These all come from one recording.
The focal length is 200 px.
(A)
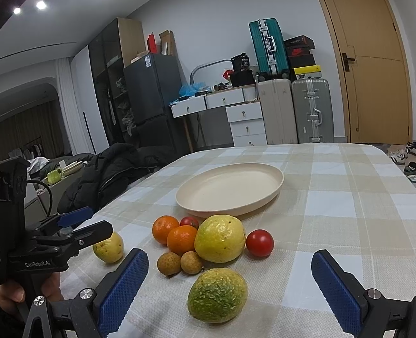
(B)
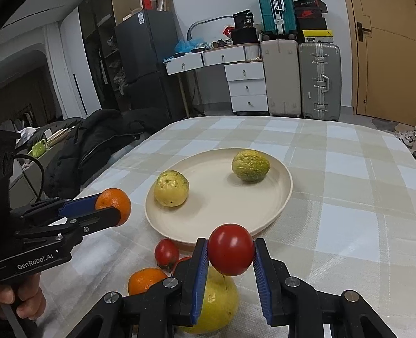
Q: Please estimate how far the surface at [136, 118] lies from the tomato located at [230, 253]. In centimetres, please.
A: 95.0
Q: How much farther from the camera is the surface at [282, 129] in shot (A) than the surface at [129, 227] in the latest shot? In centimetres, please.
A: 151.0
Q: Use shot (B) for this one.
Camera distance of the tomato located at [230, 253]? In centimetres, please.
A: 10.1
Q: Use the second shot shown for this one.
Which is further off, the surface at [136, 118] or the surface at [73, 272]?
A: surface at [136, 118]
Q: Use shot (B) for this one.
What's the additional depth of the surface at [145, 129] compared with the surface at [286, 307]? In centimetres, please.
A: 87.1
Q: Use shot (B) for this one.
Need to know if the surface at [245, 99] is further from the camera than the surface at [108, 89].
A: No.
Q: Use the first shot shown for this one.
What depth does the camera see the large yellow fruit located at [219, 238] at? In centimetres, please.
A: 18.3
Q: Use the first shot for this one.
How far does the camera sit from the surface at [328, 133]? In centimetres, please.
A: 155.5
